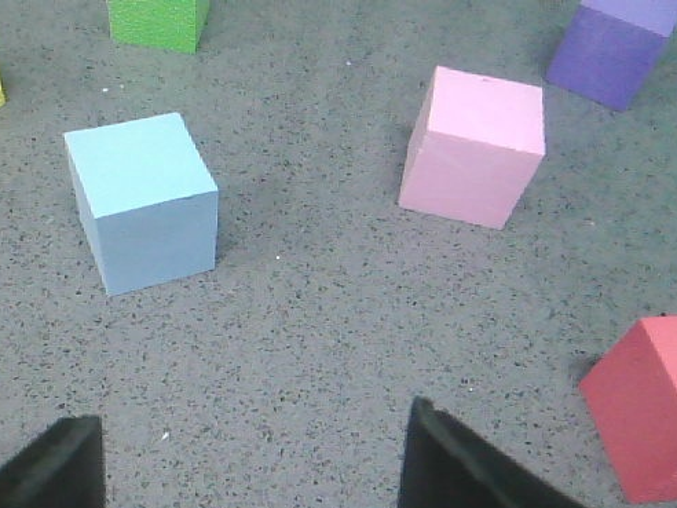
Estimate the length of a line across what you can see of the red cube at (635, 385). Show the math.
True size ~ 8.0 cm
Edge pixels: (635, 322), (635, 501)
Apparent size = 501 - 322 = 179 px
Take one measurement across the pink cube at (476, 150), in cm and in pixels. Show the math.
True size ~ 8.2 cm
Edge pixels: (460, 220), (493, 78)
Apparent size = sqrt((493 - 460)**2 + (220 - 78)**2) = 146 px
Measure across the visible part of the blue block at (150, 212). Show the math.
True size ~ 8.3 cm
Edge pixels: (131, 121), (165, 281)
Apparent size = sqrt((165 - 131)**2 + (281 - 121)**2) = 164 px
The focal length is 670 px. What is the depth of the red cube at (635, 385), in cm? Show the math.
Distance = focal length * true size / apparent size = 670 * 8.0 / 179 = 29.9 cm
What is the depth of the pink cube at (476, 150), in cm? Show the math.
Distance = focal length * true size / apparent size = 670 * 8.2 / 146 = 37.6 cm
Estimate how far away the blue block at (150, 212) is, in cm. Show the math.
Distance = focal length * true size / apparent size = 670 * 8.3 / 164 = 33.9 cm
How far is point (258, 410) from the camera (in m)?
0.319
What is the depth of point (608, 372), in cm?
31.8
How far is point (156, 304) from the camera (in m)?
0.351
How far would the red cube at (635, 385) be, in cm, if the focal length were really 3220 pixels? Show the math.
Distance = focal length * true size / apparent size = 3220 * 8.0 / 179 = 143.9 cm
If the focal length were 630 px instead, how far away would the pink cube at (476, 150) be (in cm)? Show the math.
Distance = focal length * true size / apparent size = 630 * 8.2 / 146 = 35.4 cm
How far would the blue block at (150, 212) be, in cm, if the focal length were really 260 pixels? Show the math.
Distance = focal length * true size / apparent size = 260 * 8.3 / 164 = 13.2 cm
